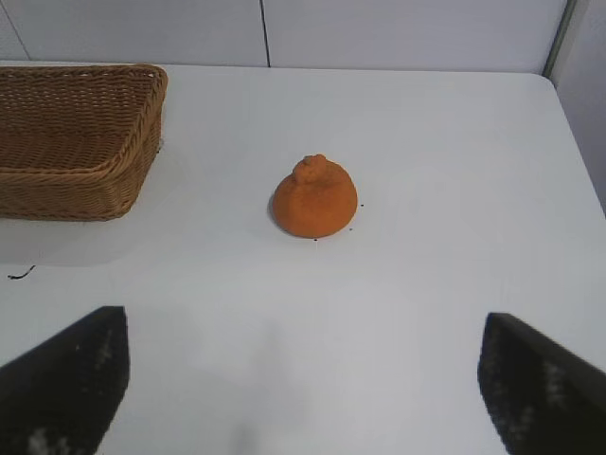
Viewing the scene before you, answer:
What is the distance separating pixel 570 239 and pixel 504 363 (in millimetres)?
399

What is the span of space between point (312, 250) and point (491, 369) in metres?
0.34

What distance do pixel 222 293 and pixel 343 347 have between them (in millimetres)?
114

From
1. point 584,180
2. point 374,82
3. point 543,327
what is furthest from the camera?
point 374,82

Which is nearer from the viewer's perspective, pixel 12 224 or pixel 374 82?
pixel 12 224

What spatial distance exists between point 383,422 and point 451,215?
0.22 m

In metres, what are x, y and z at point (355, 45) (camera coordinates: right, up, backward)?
(0.068, 0.236, -0.672)

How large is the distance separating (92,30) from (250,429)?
60.8 cm

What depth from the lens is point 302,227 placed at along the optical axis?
17.86 inches

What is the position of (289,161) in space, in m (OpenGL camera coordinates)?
(-0.019, 0.063, -0.547)

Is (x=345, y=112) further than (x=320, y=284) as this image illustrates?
Yes

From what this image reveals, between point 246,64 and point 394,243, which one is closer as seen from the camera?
point 394,243

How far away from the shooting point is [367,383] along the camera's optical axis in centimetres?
35.7

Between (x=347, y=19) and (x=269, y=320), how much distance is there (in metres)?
0.44

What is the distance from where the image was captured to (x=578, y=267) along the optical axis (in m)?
0.43

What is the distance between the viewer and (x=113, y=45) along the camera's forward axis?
71.0 cm

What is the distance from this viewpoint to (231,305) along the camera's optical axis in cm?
40.8

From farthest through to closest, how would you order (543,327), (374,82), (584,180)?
1. (374,82)
2. (584,180)
3. (543,327)

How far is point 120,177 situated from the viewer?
1.447 ft

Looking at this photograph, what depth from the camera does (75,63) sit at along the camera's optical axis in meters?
0.73

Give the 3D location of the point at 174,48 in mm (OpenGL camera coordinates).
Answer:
(-189, 242, -702)

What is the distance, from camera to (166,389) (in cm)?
35.7

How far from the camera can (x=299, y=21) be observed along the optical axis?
25.78 inches
